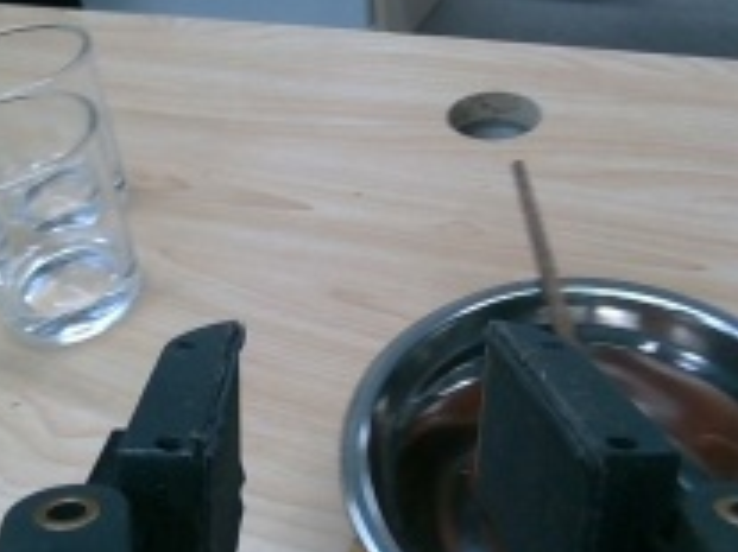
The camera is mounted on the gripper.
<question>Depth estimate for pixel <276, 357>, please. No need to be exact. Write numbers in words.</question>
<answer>thirty-one centimetres</answer>
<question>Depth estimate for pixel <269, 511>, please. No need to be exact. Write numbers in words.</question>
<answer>twenty-six centimetres</answer>
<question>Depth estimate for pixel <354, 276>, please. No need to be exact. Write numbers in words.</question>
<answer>thirty-four centimetres</answer>
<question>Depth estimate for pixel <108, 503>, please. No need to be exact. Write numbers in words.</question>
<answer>seven centimetres</answer>
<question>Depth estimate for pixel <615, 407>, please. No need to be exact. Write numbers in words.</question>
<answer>eight centimetres</answer>
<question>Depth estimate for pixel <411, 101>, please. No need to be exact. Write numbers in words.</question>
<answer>forty-five centimetres</answer>
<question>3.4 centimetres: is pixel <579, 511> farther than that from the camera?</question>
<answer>yes</answer>
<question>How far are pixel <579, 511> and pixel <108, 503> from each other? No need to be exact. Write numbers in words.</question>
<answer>four centimetres</answer>
